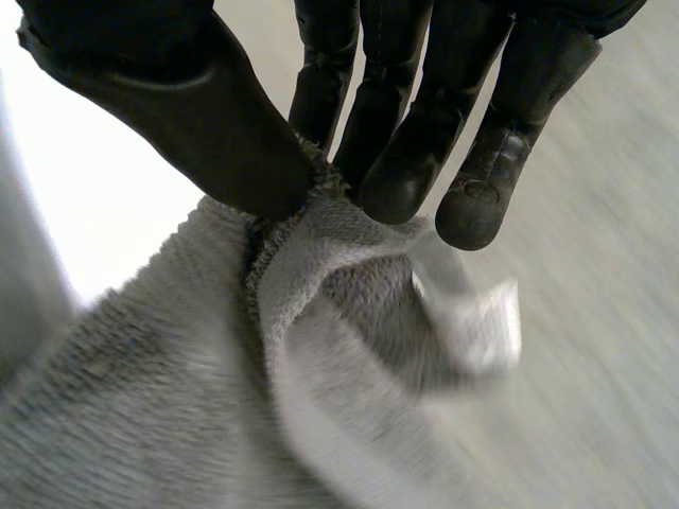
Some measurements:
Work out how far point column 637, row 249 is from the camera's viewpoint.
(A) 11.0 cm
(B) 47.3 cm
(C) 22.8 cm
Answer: B
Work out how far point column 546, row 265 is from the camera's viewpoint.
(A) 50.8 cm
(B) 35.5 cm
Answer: A
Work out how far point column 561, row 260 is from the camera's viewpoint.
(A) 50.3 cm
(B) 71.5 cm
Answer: A
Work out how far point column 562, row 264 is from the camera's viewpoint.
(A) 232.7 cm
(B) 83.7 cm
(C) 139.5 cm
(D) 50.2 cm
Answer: D
